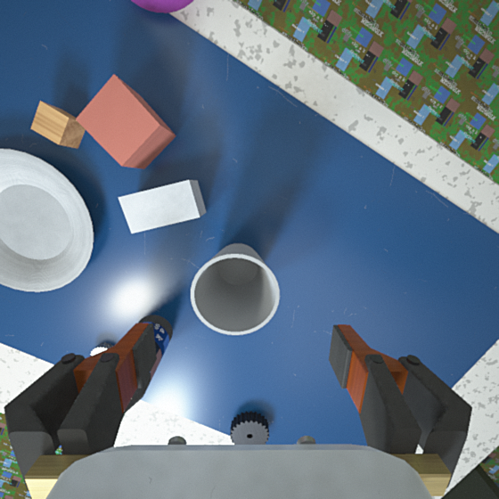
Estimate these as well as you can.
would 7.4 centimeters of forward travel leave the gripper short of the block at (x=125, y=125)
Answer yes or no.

yes

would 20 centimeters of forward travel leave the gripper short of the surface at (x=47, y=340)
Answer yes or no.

no

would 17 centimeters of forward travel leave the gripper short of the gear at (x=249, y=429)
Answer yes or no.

no

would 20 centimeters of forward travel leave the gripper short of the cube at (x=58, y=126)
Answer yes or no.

no

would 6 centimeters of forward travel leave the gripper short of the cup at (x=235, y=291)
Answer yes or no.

yes

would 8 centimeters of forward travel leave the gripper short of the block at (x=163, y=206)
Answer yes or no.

yes

